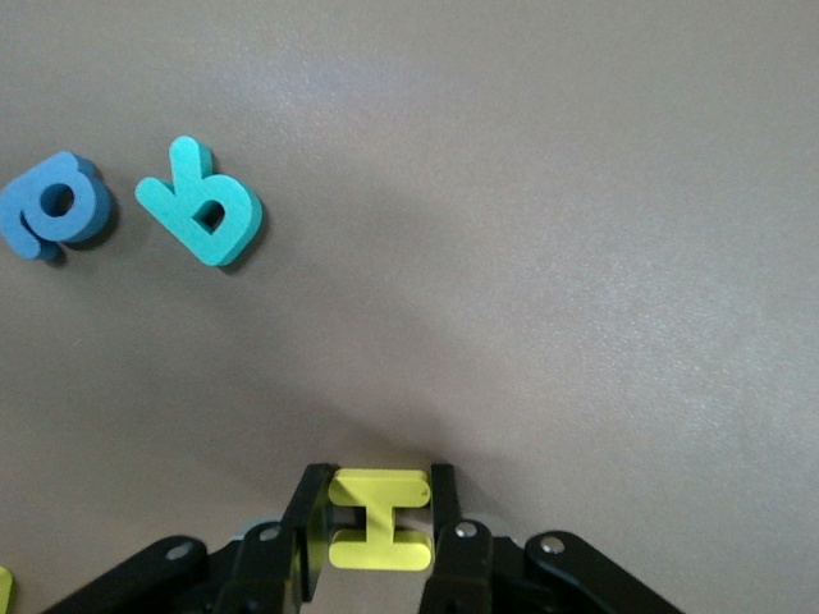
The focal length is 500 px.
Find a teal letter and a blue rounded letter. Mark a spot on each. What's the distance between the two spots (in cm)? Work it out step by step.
Teal letter: at (200, 202), depth: about 14.6 cm
Blue rounded letter: at (50, 206), depth: about 15.3 cm
Difference across the image: about 5.0 cm
Depth difference = 15.3 - 14.6 = 0.7 cm
Distance = sqrt(difference across the image^2 + depth difference^2) = sqrt(5.0^2 + 0.7^2) = 5.0 cm
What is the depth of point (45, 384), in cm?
16.2
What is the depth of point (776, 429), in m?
0.149
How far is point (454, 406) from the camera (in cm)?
15.4
